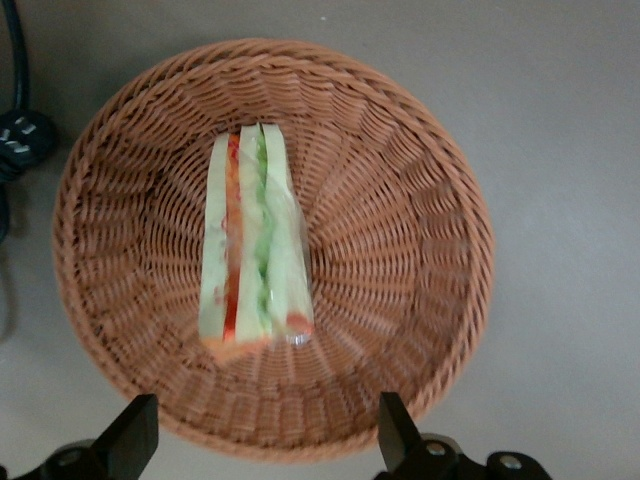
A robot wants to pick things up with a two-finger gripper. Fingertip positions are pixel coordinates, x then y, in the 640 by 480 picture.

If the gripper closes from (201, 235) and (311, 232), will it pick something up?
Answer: Yes

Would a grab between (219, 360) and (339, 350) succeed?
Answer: No

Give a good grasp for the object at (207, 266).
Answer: [[194, 243], [316, 221]]

